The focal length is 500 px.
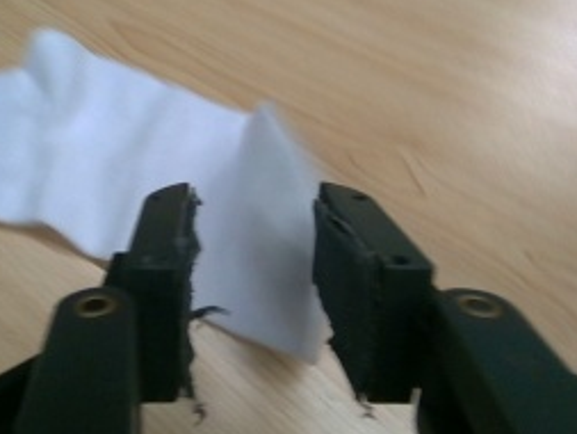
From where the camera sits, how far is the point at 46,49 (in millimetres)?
195

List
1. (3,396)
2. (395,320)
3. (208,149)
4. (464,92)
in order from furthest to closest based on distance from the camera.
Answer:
(464,92)
(208,149)
(395,320)
(3,396)

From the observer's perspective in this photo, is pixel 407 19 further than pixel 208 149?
Yes

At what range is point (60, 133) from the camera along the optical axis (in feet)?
0.609

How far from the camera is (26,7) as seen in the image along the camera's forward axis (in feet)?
0.716

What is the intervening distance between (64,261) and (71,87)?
0.080m

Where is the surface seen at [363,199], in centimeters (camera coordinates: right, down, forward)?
(1.4, -0.3, 9.9)

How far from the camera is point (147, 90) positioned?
0.656ft

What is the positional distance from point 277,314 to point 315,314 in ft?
0.042

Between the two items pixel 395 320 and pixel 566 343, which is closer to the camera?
pixel 395 320

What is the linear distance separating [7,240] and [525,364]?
0.525ft

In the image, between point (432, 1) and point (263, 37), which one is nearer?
point (263, 37)

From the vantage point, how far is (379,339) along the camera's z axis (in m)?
0.079

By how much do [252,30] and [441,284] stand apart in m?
0.135

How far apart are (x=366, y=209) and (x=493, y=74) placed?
6.19 inches

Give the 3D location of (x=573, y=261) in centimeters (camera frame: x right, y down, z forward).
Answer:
(9.4, 1.5, 18.3)

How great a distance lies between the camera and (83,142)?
0.600 ft

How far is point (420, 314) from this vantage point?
0.079 meters

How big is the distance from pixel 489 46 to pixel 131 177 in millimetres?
167

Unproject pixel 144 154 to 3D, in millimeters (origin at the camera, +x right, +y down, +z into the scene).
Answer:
(-54, -24, 181)

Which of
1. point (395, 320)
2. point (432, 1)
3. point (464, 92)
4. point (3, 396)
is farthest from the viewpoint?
point (432, 1)

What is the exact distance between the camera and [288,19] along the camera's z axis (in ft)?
0.748

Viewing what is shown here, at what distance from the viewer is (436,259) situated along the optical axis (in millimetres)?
177
